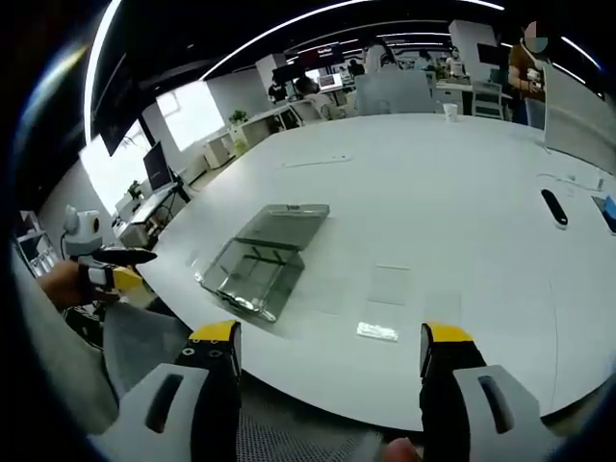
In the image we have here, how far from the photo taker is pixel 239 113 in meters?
3.71

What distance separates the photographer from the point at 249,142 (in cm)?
371.5

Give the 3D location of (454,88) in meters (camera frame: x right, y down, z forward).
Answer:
(1.764, -1.973, 1.767)

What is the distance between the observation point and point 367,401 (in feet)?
0.53

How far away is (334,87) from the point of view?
2.44m

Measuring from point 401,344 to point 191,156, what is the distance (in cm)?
537.6

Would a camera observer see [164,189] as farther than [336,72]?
No

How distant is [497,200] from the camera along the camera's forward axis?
11.69 inches

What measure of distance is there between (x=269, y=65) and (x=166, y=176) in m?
6.13

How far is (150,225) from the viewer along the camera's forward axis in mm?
2710

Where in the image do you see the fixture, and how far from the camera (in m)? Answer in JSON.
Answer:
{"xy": [262, 258], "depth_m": 0.363}

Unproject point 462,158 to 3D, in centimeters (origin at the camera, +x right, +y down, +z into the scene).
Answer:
(38.3, -21.0, 43.8)

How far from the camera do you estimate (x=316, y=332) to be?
0.24 m

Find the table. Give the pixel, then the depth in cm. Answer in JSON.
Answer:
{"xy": [434, 184], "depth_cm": 38.8}

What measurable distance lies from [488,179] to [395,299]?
1.241 feet

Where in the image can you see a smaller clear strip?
(377,331)

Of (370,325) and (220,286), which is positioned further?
(220,286)

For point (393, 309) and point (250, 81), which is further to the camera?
point (250, 81)

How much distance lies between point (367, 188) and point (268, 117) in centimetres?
460.4

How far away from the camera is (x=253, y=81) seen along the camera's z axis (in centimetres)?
478.2
